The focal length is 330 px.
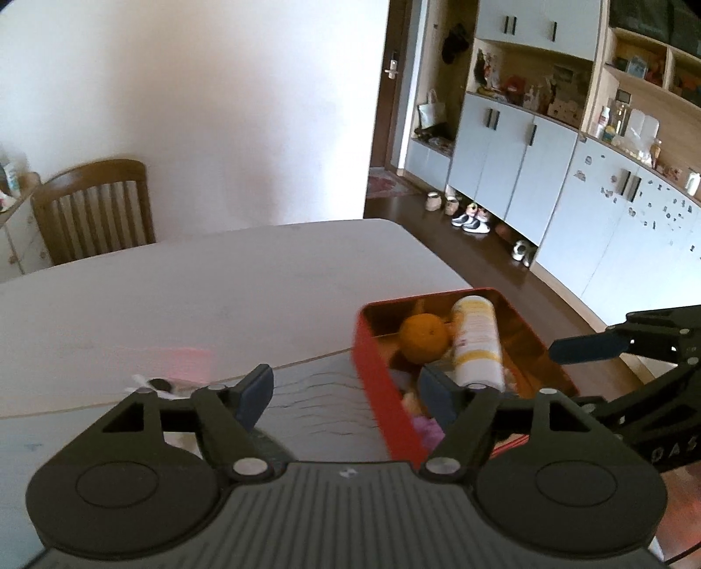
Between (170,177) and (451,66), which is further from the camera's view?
(451,66)

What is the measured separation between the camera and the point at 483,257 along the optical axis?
2.015 meters

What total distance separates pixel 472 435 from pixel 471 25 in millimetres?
3156

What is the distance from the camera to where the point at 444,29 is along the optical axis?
84.11 inches

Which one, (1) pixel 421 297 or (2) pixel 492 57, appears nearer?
(1) pixel 421 297

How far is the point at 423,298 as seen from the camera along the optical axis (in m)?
0.344

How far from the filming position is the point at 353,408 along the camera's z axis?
292 mm

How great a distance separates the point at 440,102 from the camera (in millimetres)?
2560

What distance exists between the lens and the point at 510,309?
13.31 inches

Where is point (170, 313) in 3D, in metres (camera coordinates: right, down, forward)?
(-0.214, 0.026, 0.357)

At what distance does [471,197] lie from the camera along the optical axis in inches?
90.73

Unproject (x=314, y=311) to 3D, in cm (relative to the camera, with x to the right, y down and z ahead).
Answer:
(-4.0, 2.3, 38.9)

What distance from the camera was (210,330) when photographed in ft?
1.134

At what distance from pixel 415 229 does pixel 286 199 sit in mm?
1214

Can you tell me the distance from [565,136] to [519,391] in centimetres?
183.9

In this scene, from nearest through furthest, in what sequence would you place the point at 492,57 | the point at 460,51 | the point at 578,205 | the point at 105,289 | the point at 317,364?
the point at 317,364, the point at 105,289, the point at 578,205, the point at 492,57, the point at 460,51

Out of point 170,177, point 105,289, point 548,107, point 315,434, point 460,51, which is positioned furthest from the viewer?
point 460,51

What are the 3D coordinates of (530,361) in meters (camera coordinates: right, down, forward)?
(0.199, 0.076, 0.314)

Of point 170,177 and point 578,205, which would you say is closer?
point 170,177

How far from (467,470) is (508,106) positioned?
2343 mm

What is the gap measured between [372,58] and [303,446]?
122.0 centimetres

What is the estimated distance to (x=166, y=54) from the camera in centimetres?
68.9

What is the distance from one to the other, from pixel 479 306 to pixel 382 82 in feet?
9.525
